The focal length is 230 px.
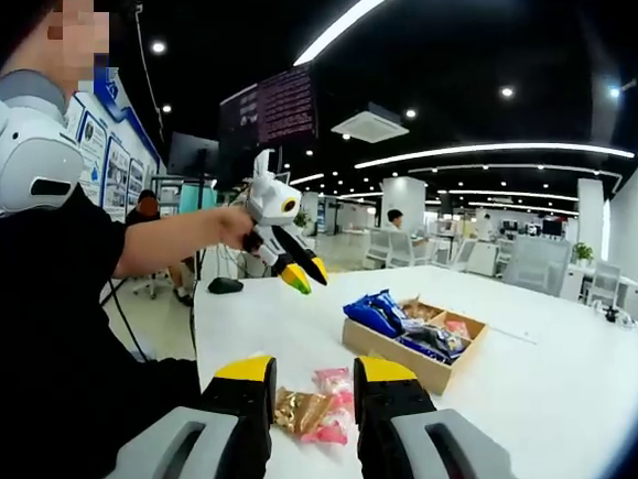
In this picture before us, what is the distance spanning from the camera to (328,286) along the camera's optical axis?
0.717 m

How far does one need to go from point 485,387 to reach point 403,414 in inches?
11.98

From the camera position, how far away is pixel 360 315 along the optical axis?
0.359m

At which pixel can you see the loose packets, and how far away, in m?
(313, 412), 0.186 m

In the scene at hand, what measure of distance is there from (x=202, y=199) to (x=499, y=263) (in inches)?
219.85

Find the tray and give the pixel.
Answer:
[389, 350]

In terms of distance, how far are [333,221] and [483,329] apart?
4935 millimetres

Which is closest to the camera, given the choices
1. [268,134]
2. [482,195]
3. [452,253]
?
[268,134]

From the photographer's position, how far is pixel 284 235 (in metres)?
0.395

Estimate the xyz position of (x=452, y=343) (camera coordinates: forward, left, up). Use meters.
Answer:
(0.254, -0.182, -0.137)

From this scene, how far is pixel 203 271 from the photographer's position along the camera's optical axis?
66.83 inches

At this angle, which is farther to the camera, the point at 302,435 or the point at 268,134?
the point at 268,134

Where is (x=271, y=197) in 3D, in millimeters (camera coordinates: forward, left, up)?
(348, 72, 65)

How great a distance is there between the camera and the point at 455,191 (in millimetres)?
5109

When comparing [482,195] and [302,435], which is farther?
[482,195]

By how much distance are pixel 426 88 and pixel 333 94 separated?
129.9 cm

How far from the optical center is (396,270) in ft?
3.393

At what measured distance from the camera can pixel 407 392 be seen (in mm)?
66

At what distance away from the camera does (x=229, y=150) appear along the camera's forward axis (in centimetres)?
103.4
